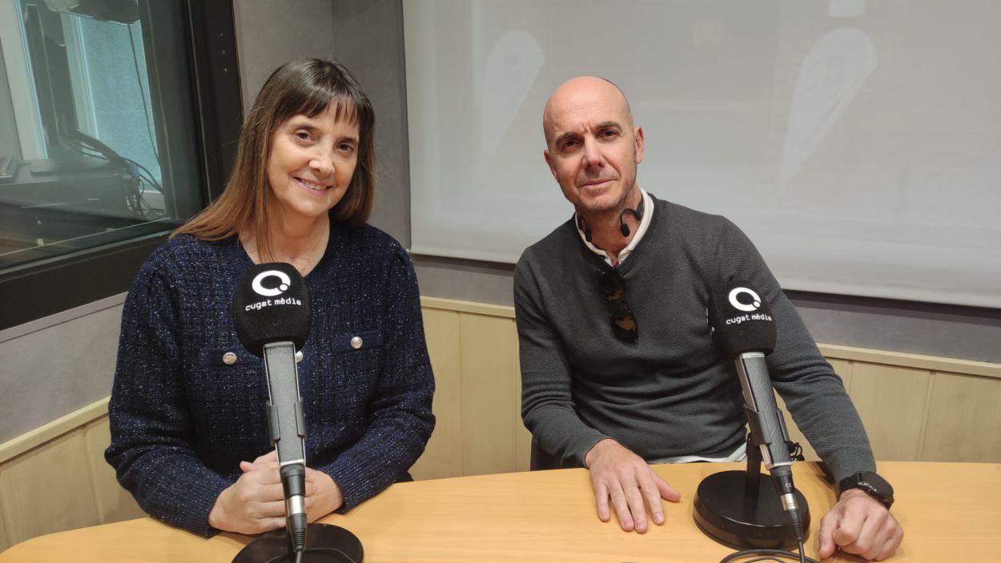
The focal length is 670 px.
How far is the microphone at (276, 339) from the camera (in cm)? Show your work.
Edge pixels: (294, 267), (294, 562)
Actual size across the line of sight: about 34.4 cm
Apparent size = 562 - 267 = 295 px
Depth = focal length * actual size / apparent size = 670 * 34.4 / 295 = 78.1 cm
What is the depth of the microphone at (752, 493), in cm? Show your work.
Edge pixels: (748, 281), (747, 550)
Actual size across the line of sight: about 35.0 cm
Apparent size = sqrt((748 - 747)^2 + (550 - 281)^2) = 269 px
Depth = focal length * actual size / apparent size = 670 * 35.0 / 269 = 87.2 cm
